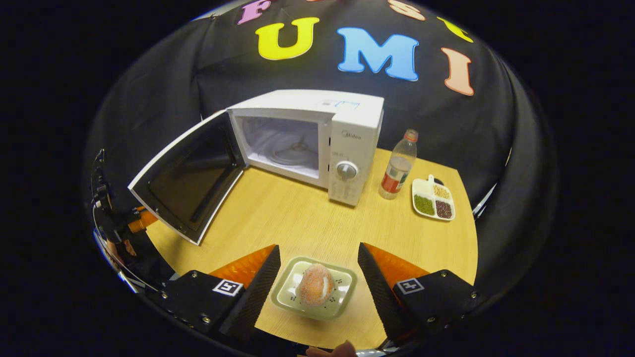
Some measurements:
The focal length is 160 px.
Depth of the bottle @ column 399, row 166 from the viewer in inches? Return JSON.
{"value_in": 13.6}
Between the microwave @ column 354, row 144 and the door @ column 186, row 181, what's the distance in inches? Return JSON.
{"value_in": 15.5}
From this vantage point, how far off is the door @ column 186, row 181 in inches? Return JSON.
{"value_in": 11.2}
Given the microwave @ column 354, row 144 and point column 256, row 189, return the one farther from the camera. Return JSON.
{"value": "point column 256, row 189"}
